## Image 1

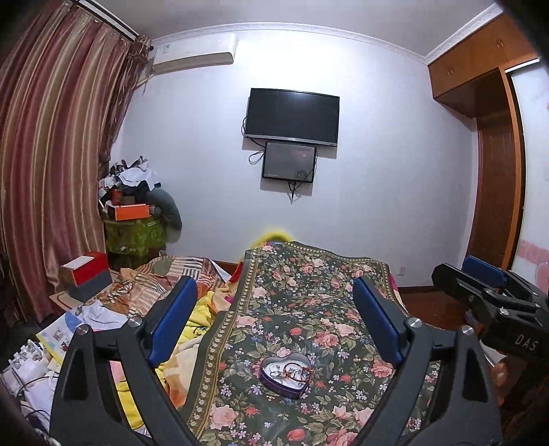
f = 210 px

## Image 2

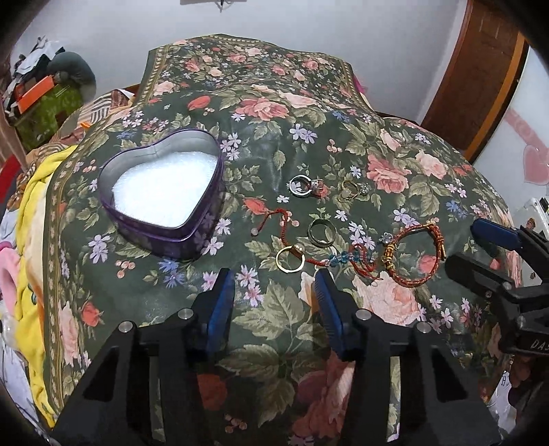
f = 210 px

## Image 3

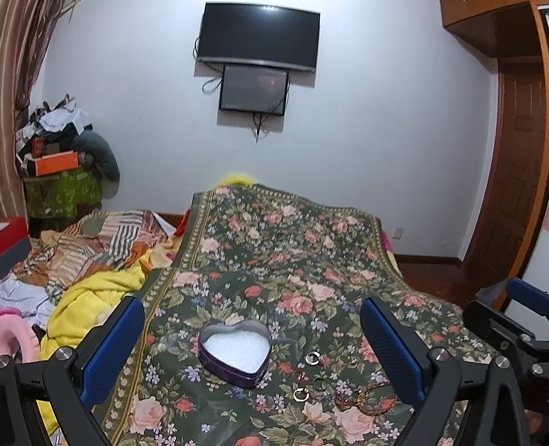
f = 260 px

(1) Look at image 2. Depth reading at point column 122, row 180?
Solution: 0.13 metres
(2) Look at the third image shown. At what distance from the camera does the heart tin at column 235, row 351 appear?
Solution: 0.30 metres
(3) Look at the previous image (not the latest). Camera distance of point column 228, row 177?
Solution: 0.18 metres
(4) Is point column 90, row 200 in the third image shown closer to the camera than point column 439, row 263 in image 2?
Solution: no
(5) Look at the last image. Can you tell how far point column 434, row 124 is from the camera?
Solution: 1.58 metres
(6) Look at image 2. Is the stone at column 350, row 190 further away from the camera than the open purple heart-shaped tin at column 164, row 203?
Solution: yes
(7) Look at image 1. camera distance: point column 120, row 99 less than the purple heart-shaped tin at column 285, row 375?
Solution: no
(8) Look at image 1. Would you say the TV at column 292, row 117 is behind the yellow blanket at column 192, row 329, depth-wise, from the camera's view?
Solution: yes
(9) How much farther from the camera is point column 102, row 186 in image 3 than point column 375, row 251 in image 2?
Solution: 1.40 metres
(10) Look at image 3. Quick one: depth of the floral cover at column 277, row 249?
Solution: 0.76 metres
